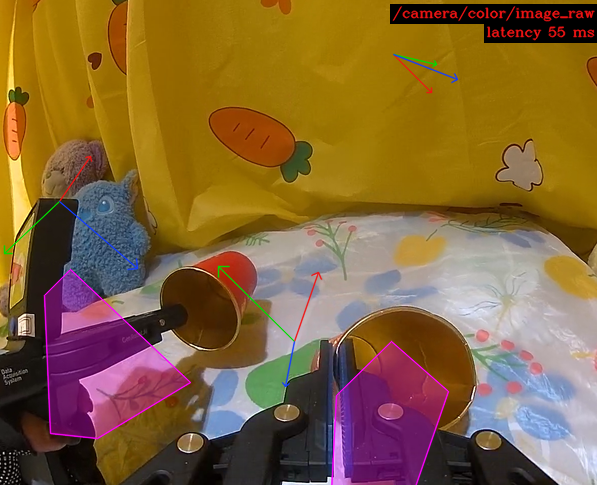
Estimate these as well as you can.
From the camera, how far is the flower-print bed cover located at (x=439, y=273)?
29.5 cm
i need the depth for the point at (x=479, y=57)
23.1 cm
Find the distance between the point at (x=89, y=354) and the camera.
12.5 cm
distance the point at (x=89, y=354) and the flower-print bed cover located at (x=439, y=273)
30.3 cm
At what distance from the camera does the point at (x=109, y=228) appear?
41.9 cm
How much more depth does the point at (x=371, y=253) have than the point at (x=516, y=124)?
11.2 cm
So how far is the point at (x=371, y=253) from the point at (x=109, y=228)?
38.3 cm
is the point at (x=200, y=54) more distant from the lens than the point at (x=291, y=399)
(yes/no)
yes
